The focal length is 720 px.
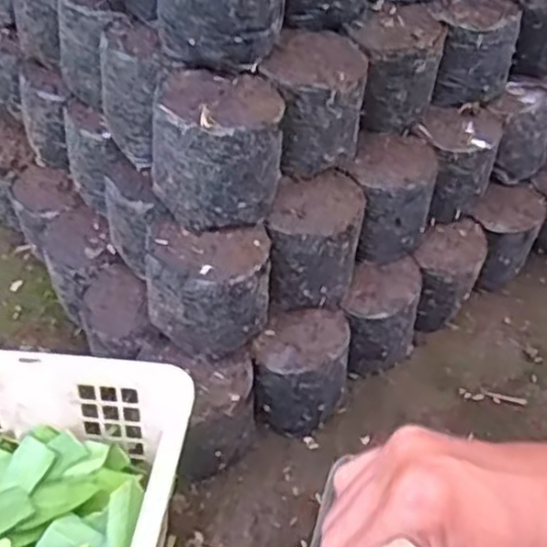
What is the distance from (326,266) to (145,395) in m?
0.18

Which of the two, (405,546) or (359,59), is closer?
(405,546)

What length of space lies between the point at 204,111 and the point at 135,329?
211mm

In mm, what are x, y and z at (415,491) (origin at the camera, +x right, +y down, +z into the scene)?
(50, 77, 258)

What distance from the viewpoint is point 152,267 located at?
0.55 meters

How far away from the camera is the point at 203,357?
0.59m

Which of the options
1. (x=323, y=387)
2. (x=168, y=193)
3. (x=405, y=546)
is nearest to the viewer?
(x=405, y=546)

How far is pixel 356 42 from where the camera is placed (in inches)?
23.89

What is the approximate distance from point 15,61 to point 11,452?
1.371 ft

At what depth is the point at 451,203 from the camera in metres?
0.70

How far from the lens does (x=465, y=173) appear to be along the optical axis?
678 mm

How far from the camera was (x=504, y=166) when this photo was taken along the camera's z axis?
748 millimetres

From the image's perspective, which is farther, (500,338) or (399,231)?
(500,338)

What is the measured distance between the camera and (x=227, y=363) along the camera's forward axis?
598 mm

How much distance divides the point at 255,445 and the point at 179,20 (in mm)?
367

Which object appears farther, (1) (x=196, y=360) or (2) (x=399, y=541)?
(1) (x=196, y=360)

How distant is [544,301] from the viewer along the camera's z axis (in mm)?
779

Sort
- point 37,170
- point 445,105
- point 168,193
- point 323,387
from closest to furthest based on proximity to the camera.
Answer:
point 168,193 → point 323,387 → point 445,105 → point 37,170

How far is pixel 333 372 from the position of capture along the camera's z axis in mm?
614

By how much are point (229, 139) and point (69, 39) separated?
0.23 m

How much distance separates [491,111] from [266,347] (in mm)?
328

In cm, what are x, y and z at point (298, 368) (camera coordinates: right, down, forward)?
(2.1, 7.8, 59.9)

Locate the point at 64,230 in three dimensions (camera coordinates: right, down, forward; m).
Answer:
(-0.198, -0.041, 0.697)
